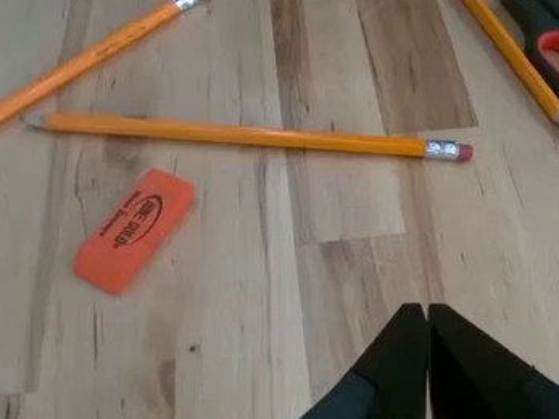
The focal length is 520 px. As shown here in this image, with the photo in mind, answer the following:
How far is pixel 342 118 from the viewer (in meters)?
0.23

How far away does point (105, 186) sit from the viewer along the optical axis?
223 mm

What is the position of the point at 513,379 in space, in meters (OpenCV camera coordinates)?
(0.031, 0.023, 0.065)

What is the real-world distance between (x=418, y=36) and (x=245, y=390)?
18.5 cm

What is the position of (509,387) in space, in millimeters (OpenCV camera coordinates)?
(30, 23, 63)

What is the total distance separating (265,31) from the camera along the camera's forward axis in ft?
0.87

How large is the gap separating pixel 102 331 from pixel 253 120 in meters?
0.10

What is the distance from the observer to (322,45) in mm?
256

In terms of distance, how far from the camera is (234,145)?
0.752 feet

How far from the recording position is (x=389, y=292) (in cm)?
18.8

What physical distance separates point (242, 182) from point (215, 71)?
0.06 m

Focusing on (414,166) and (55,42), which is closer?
(414,166)

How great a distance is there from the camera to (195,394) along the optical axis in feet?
0.58

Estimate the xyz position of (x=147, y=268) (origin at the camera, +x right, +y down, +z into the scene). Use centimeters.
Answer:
(-4.7, 2.2, 20.3)

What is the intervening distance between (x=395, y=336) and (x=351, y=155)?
0.14 meters

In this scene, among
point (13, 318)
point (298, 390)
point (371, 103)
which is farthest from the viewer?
point (371, 103)

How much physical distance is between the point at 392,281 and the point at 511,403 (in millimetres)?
132

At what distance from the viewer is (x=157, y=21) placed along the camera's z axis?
0.878ft

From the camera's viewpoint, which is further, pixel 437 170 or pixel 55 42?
pixel 55 42

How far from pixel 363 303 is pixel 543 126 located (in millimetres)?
119

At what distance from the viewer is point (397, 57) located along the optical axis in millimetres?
249

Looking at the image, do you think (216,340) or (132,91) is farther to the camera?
(132,91)

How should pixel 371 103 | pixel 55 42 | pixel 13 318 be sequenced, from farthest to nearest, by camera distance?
1. pixel 55 42
2. pixel 371 103
3. pixel 13 318
